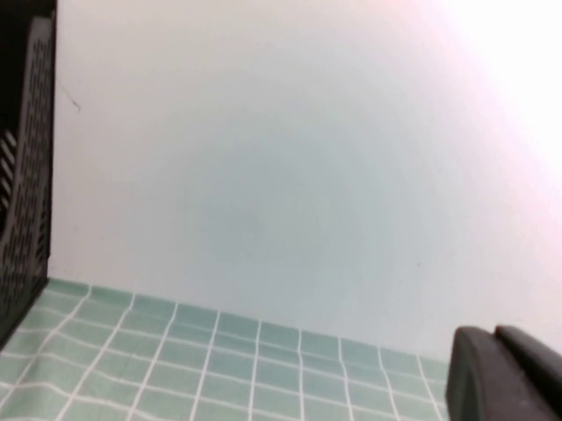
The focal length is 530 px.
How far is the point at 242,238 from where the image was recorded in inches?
22.21

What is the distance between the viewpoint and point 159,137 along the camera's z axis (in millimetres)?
524

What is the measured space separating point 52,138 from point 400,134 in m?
0.340

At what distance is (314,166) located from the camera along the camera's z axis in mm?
534

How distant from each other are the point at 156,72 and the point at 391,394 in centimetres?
39.0

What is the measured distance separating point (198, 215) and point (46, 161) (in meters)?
0.155

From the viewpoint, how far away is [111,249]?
22.42 inches

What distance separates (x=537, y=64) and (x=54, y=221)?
1.642 ft

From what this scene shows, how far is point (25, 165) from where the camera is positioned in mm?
458

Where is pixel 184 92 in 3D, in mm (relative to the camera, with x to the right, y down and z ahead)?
(-85, -119, 507)

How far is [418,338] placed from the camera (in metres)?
0.611

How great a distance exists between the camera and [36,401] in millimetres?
403

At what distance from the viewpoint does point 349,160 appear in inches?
20.93

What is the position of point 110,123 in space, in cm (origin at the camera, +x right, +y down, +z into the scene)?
(-16.0, -9.2, 51.9)

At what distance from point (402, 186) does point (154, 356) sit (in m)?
0.295

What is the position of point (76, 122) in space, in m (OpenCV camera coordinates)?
(-0.192, -0.092, 0.519)

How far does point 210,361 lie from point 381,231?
0.723 ft

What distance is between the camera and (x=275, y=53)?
49.3 cm
